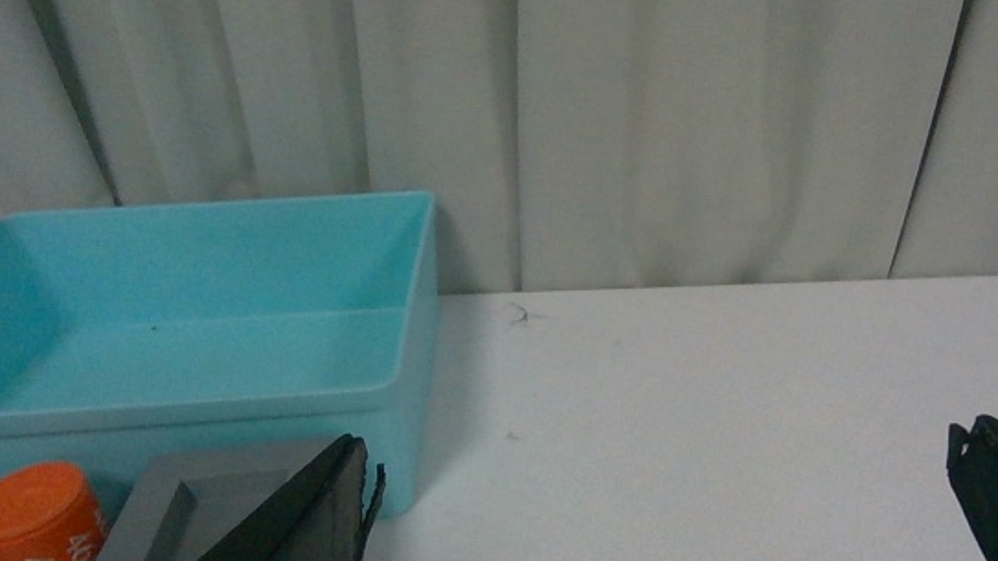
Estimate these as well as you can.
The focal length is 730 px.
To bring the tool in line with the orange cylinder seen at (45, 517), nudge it left.
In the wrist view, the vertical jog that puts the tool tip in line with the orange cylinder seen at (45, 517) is 18.2 cm down.
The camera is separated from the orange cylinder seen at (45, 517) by 32.0 cm.
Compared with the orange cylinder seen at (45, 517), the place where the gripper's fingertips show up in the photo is higher.
